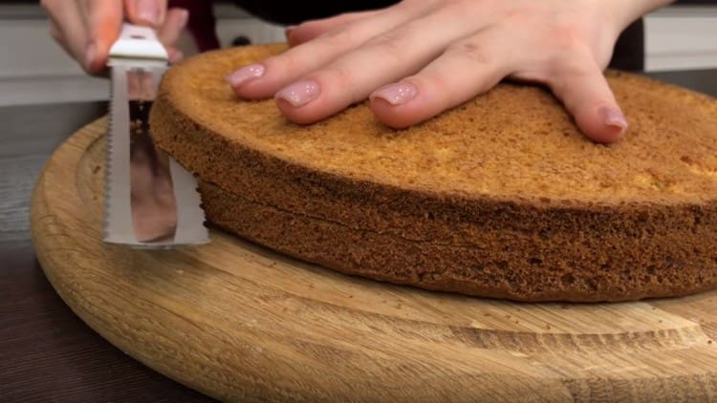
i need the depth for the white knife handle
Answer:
587 millimeters
